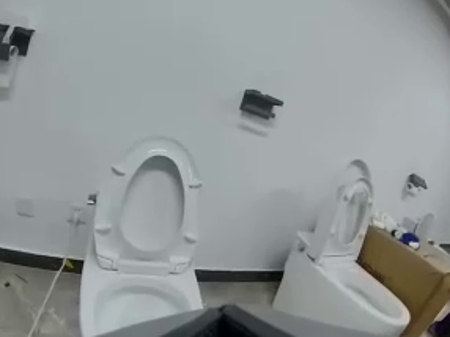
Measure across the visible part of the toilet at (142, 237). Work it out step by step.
Physical size ~ 34.4 cm
Endpoints: (92, 238), (197, 236)
Size in the image = sqrt((197 - 92)**2 + (238 - 236)**2) = 105 px
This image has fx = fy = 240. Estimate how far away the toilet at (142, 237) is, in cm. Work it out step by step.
Distance = focal length * physical size / size in the image = 240 * 34.4 / 105 = 78.6 cm
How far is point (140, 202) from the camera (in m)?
0.77
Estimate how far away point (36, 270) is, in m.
1.00
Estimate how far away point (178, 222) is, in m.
0.78
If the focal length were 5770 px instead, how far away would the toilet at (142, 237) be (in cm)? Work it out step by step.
Distance = focal length * physical size / size in the image = 5770 * 34.4 / 105 = 1890.4 cm
